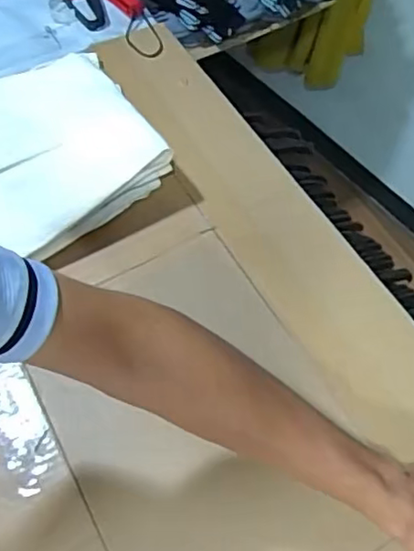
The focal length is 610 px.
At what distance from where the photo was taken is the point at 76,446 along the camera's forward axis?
585 mm

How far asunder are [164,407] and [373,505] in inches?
6.97

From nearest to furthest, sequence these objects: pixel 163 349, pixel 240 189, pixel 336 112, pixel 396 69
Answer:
pixel 163 349
pixel 240 189
pixel 396 69
pixel 336 112

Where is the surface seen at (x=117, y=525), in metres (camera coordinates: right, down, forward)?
(-0.079, 0.220, 0.548)

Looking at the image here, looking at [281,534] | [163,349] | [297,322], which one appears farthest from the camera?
[297,322]

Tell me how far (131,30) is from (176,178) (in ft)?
0.977

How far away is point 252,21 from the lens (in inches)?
42.94

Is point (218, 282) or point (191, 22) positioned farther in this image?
point (191, 22)

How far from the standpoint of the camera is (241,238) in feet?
2.400

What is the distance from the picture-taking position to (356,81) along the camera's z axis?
1.891 m

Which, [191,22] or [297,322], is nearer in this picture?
[297,322]

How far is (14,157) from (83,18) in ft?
1.113

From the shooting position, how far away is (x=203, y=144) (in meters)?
0.782

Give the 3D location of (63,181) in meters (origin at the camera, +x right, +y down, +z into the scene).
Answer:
(-0.159, -0.105, 0.673)

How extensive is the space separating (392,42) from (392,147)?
13.01 inches

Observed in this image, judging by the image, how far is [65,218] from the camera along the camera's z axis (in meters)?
0.650

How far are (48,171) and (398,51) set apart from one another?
1.399 meters

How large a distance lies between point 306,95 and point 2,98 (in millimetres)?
1432

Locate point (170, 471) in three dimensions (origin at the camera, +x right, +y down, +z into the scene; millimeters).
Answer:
(-33, 177, 565)

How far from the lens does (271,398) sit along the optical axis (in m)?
0.437

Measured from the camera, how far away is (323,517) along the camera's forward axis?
1.782 feet

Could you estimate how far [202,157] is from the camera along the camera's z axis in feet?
2.544

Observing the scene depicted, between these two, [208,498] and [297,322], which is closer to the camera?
[208,498]
